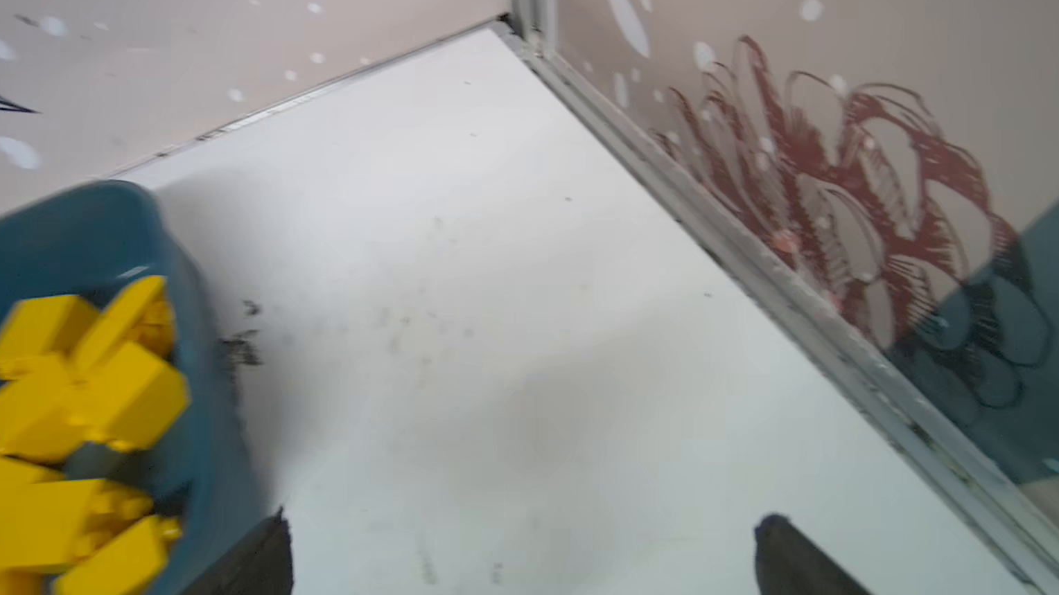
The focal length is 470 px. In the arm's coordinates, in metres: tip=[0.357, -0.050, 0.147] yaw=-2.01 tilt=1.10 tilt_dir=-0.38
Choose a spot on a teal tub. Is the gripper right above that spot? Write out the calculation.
Teal tub: pixel (98, 224)
Going straight down, the gripper lands at: (552, 592)
Gap right in the picture ≈ -0.269 m
Gap up in the picture ≈ 0.177 m
Picture right, in the arm's axes = (cos(yaw), sin(yaw)) = (cos(-2.01), sin(-2.01)) = (-0.425, -0.905)
Picture up, in the arm's axes = (-sin(yaw), cos(yaw)) = (0.905, -0.425)
Move = gap right · picture right + gap up · picture up = -0.269 · (-0.425, -0.905) + 0.177 · (0.905, -0.425) = (0.275, 0.168) m
New position = tip + move = (0.357, -0.050) + (0.275, 0.168) = (0.632, 0.118) m
Distance to move = √(0.275² + 0.168²) = 0.322 m
Lined up (within 0.02 m)? 0.322 ≥ 0.02, so no
